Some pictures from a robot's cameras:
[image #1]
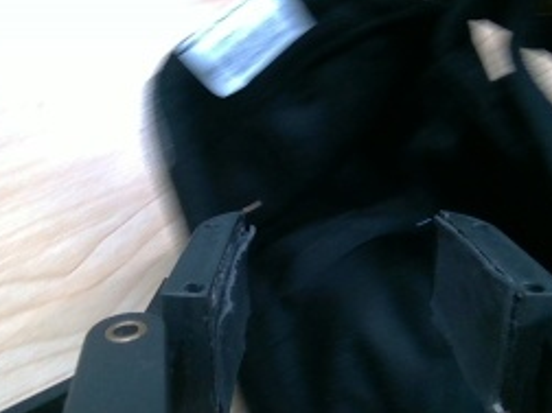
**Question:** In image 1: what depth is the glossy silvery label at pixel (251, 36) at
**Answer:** Around 0.139 m

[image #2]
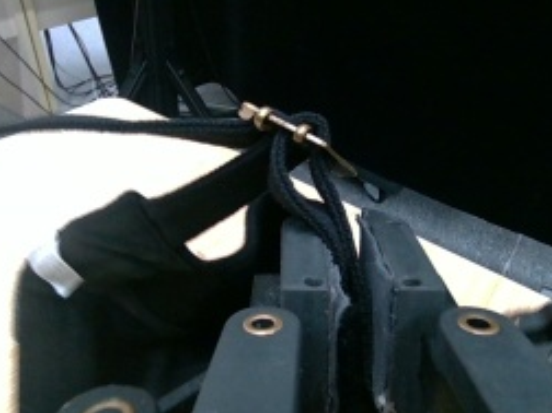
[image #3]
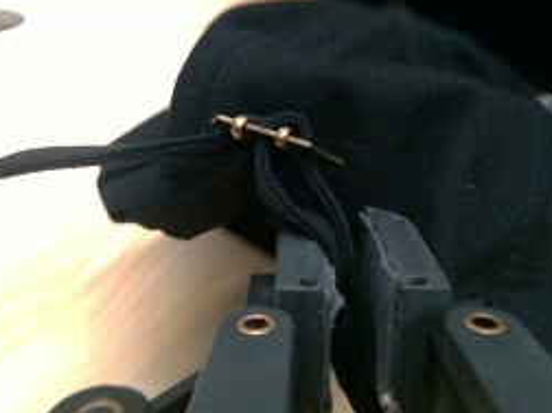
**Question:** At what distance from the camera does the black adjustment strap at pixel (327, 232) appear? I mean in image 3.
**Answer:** Around 0.095 m

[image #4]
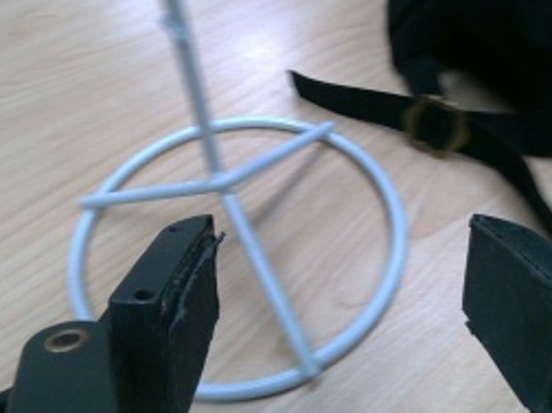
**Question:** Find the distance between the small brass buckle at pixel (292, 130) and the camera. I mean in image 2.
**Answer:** Around 0.108 m

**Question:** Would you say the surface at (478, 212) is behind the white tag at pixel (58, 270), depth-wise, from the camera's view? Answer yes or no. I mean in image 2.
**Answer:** Yes

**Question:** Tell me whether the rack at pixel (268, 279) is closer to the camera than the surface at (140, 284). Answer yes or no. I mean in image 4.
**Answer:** No

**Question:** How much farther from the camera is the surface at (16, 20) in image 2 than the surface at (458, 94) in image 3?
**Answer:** 1.276 m

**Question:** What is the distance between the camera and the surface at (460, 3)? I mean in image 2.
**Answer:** Around 0.998 m

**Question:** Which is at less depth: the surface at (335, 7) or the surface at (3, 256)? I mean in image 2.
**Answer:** The surface at (3, 256)

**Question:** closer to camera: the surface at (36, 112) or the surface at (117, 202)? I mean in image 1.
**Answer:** The surface at (117, 202)

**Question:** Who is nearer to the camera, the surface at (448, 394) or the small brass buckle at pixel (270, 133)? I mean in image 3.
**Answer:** The surface at (448, 394)

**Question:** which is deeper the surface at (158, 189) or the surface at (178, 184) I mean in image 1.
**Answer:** The surface at (158, 189)

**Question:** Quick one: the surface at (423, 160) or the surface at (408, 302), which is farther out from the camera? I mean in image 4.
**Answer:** The surface at (423, 160)

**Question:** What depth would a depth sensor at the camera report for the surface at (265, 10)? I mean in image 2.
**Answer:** Around 1.283 m

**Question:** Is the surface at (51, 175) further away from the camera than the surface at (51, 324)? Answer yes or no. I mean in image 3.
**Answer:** Yes

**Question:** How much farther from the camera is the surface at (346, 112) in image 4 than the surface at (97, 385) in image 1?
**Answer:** 0.182 m

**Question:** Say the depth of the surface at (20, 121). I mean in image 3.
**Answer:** Around 0.300 m

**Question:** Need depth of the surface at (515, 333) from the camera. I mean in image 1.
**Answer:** Around 0.071 m

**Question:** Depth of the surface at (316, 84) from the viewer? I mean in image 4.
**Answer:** Around 0.248 m

